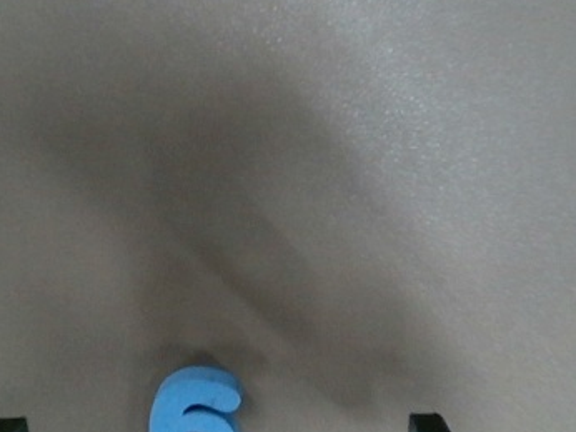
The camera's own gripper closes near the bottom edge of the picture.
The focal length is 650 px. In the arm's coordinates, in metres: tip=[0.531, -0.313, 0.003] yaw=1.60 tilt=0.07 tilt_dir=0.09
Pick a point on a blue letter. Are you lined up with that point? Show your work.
Blue letter: pixel (195, 402)
Going straight down, the gripper lands at: (221, 420)
Gap right in the image: about -0.007 m
Gap up in the image: about 0.005 m
Image right, in the arm's axes = (cos(yaw), sin(yaw)) = (cos(1.60), sin(1.60)) = (-0.029, 1.000)
Image up, in the arm's axes = (-sin(yaw), cos(yaw)) = (-1.000, -0.029)
Move = gap right * image right + gap up * image up = -0.007 * (-0.029, 1.000) + 0.005 * (-1.000, -0.029) = (-0.005, -0.007) m
New position = tip + move = (0.531, -0.313) + (-0.005, -0.007) = (0.526, -0.320) m
Length of the move = sqrt((-0.005)^2 + (-0.007)^2) = 0.009 m
Lined up (within 0.02 m)? 0.009 < 0.02, so yes
